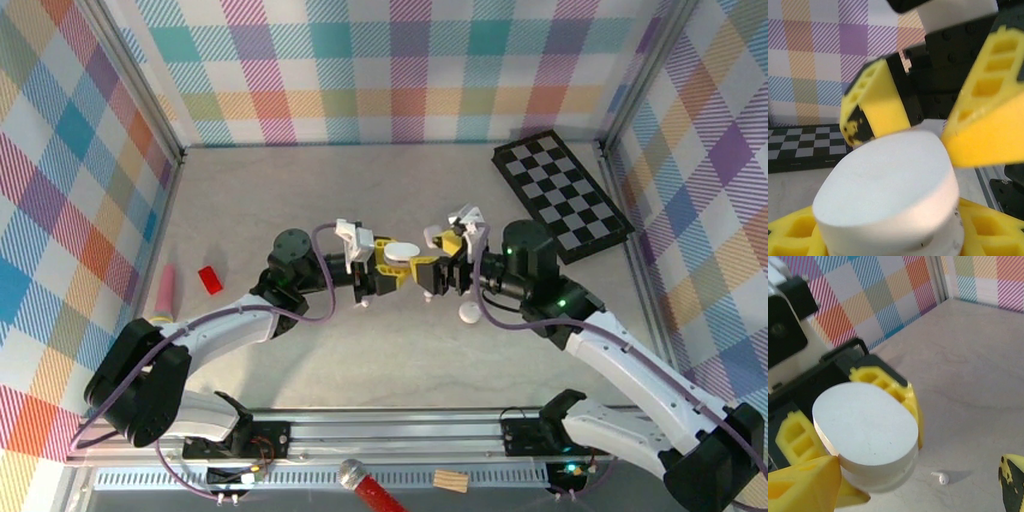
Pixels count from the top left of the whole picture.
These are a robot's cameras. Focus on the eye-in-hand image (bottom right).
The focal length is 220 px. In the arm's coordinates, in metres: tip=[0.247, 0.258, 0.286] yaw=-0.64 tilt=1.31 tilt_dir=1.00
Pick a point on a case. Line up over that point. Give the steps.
Case: at (865, 424)
Spot straight below the gripper: (919, 466)
Gap right in the picture ≈ -0.022 m
Gap up in the picture ≈ 0.016 m
Picture right, in the arm's axes = (cos(yaw), sin(yaw)) = (cos(-0.64), sin(-0.64)) = (0.802, -0.597)
Picture up, in the arm's axes = (-sin(yaw), cos(yaw)) = (0.597, 0.802)
Move = gap right × picture right + gap up × picture up = -0.022 × (0.802, -0.597) + 0.016 × (0.597, 0.802) = (-0.008, 0.026) m
New position = tip + move = (0.247, 0.258) + (-0.008, 0.026) = (0.239, 0.284) m
Length of the move = √((-0.008)² + 0.026²) = 0.027 m
Already lined up (within 0.02 m)? 0.027 ≥ 0.02, so no
